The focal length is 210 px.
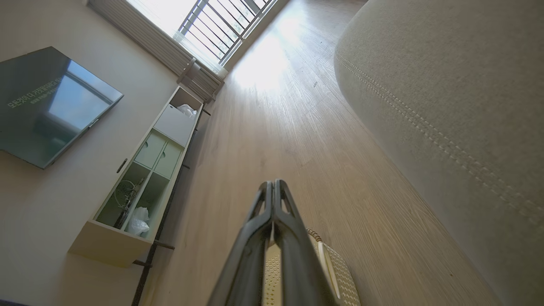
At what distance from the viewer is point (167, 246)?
139.7 cm

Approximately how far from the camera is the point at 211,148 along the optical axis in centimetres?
192.8

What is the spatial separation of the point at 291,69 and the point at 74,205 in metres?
1.746

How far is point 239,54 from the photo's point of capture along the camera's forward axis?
333.9 centimetres

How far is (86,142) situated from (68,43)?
1321mm

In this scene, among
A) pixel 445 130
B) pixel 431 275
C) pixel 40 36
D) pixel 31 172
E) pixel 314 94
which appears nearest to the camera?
pixel 445 130

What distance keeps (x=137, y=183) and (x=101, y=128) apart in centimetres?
75.4

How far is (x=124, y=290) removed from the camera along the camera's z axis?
133.3cm

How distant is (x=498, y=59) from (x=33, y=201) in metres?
2.011

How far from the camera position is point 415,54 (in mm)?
225

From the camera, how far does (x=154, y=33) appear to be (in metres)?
2.873

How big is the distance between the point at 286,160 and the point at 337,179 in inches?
12.43

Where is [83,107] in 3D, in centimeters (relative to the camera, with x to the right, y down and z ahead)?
(-160.5, -39.1, 176.6)

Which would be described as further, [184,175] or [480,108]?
[184,175]

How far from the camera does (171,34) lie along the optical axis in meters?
2.945

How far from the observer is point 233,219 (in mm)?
1021

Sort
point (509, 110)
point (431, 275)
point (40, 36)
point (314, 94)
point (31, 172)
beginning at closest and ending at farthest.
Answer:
point (509, 110) < point (431, 275) < point (314, 94) < point (31, 172) < point (40, 36)

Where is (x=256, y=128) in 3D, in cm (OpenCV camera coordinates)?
(-9.4, -16.4, 138.9)

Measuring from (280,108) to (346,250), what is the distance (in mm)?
918

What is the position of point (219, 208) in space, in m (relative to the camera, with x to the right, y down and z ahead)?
(-0.285, 0.308, 1.181)

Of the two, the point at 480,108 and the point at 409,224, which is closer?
the point at 480,108

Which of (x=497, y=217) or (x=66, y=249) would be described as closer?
(x=497, y=217)

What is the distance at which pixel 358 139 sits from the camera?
2.286 feet
